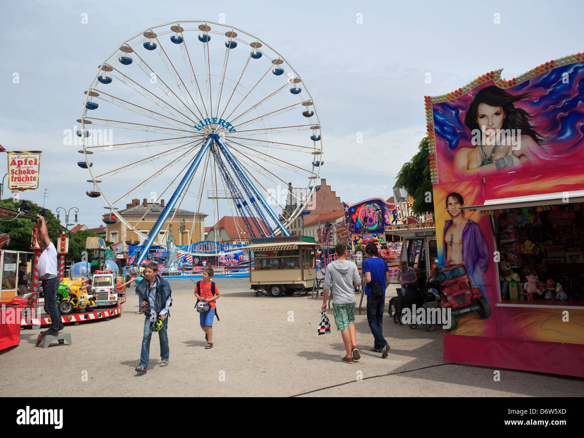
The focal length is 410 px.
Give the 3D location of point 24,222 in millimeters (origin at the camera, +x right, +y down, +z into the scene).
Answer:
(-18210, 238, 28095)

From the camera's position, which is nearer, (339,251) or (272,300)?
(339,251)

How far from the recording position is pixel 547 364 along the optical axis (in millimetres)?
5482

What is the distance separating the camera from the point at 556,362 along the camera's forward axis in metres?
5.42

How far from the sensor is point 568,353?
533cm

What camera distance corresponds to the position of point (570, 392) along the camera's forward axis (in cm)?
478

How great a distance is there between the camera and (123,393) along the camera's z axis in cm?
522

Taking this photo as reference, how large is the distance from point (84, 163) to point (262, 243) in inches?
437

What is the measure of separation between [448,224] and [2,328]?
8.39 metres

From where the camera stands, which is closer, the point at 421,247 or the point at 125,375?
the point at 125,375

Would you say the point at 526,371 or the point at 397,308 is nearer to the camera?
the point at 526,371

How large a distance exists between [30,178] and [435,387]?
8.27 meters

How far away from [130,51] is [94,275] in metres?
13.7

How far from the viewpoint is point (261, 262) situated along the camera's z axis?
20.9 metres

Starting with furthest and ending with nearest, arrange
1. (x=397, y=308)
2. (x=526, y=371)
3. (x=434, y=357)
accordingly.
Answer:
(x=397, y=308), (x=434, y=357), (x=526, y=371)

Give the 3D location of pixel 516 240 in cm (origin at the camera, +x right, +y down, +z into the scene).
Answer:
(352, 34, 647)

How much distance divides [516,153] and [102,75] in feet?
73.5

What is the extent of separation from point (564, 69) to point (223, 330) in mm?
8499

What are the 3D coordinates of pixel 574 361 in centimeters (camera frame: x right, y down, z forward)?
(361, 182, 528)

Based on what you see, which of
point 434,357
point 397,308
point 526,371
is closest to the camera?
point 526,371

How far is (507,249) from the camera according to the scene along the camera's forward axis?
6.27 m

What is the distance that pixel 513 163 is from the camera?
5.93 meters

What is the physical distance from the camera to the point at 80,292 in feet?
43.4
